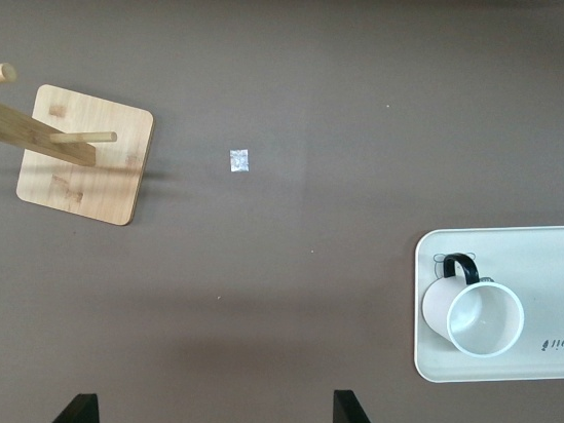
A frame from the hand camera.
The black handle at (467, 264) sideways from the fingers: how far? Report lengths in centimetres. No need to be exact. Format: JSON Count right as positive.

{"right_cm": 29}

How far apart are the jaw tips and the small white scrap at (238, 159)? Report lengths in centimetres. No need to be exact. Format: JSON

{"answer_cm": 43}

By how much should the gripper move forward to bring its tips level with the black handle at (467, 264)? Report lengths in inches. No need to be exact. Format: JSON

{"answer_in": 13}

